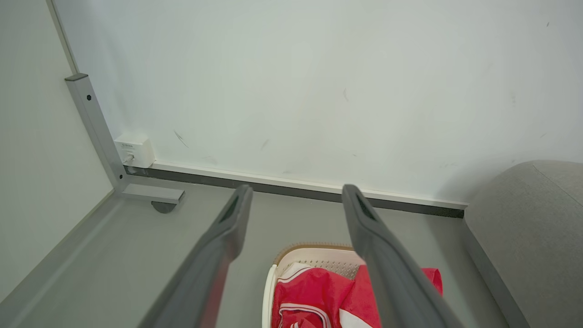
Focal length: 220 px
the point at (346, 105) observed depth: 0.590 m
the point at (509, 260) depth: 0.479 m
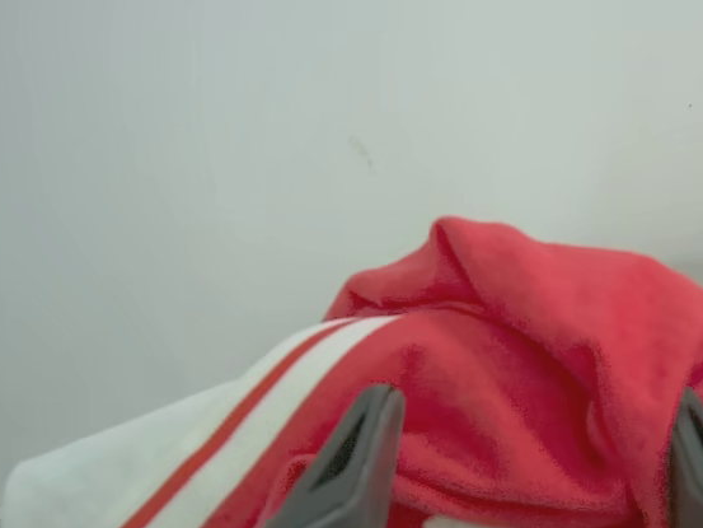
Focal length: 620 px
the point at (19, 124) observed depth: 0.506 m
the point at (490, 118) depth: 0.696 m
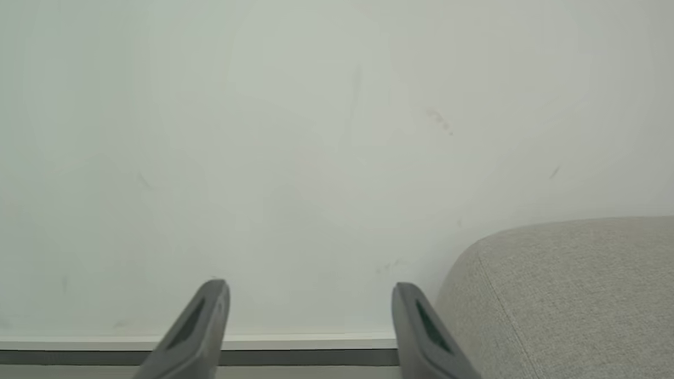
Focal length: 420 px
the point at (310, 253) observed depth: 0.646 m
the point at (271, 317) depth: 0.694 m
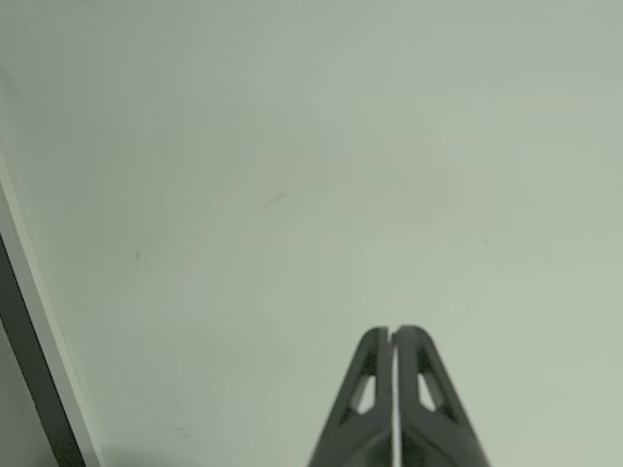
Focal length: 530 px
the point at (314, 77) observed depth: 0.563 m
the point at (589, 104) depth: 0.530 m
